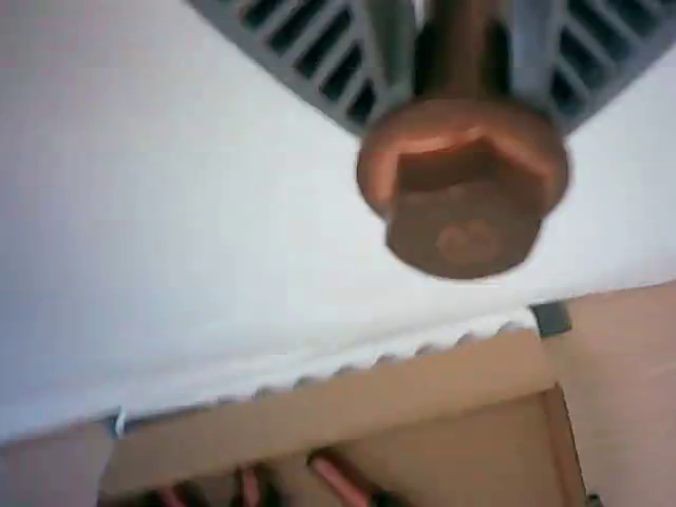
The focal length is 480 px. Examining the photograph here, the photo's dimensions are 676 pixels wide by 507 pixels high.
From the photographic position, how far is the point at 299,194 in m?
0.34

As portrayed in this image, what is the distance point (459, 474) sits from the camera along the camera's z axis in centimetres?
28.7

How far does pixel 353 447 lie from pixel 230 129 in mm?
225

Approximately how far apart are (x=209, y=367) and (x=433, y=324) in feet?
0.51

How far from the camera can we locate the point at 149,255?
341mm

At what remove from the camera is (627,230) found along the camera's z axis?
31.6 cm

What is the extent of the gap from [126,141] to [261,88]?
0.10 metres

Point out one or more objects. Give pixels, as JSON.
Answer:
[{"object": "copper bolt", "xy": [464, 190]}]

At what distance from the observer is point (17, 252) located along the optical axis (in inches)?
13.17

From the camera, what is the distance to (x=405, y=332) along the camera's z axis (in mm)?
320

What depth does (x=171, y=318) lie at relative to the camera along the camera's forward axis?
0.34 meters

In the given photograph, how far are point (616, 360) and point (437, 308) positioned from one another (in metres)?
0.12

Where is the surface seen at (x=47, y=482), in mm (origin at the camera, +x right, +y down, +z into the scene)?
(-188, 148, 309)

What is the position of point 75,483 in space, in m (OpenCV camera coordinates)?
(-0.169, 0.148, 0.307)

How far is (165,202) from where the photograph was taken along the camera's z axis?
33.8cm
